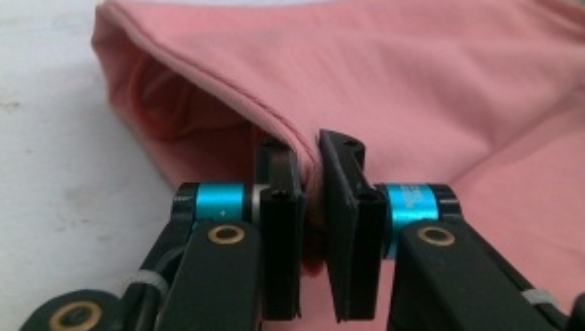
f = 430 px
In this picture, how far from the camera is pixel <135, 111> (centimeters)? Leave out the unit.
16

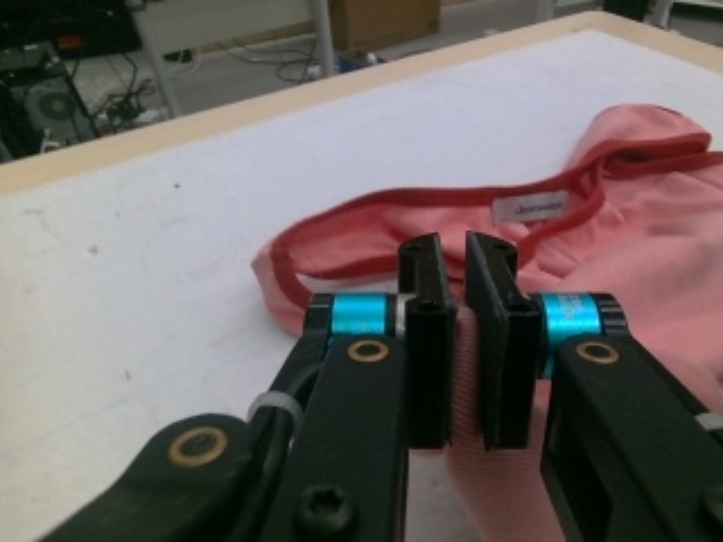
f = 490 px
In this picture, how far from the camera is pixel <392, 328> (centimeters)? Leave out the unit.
9

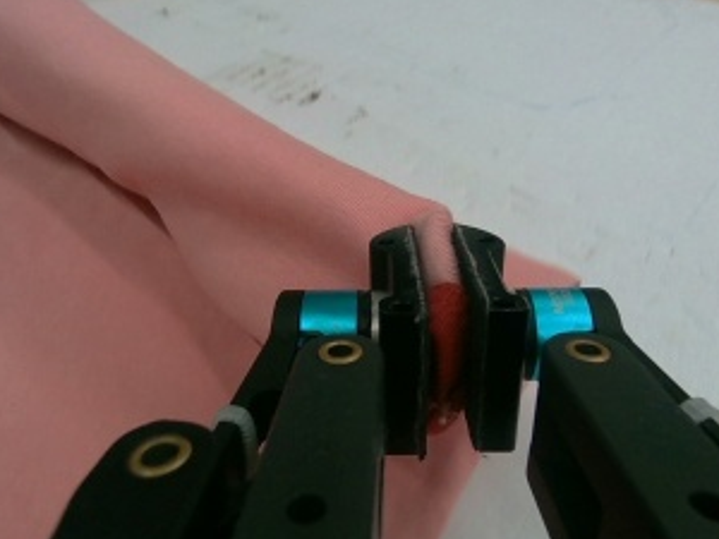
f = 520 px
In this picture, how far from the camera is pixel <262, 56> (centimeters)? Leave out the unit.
32

